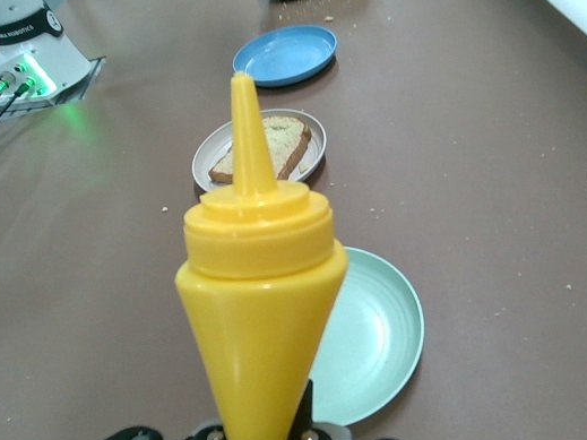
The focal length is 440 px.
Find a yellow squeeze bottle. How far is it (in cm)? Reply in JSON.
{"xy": [259, 281], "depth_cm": 10.4}
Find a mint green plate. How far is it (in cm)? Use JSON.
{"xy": [372, 343], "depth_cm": 42.8}
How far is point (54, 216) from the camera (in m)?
0.660
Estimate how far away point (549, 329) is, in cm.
40.9
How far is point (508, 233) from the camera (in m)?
0.488
